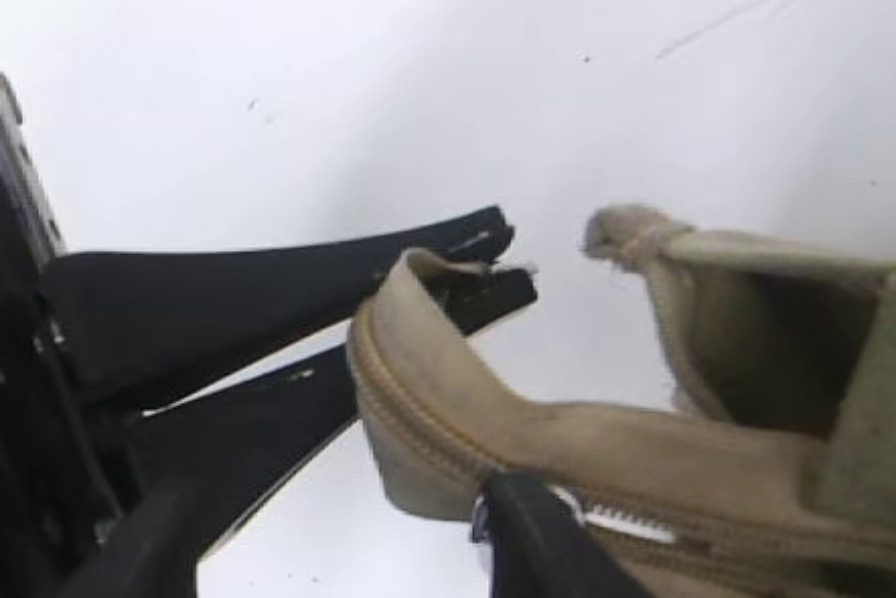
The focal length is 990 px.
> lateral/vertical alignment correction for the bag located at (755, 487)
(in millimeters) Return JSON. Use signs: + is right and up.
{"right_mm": 52, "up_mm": 6}
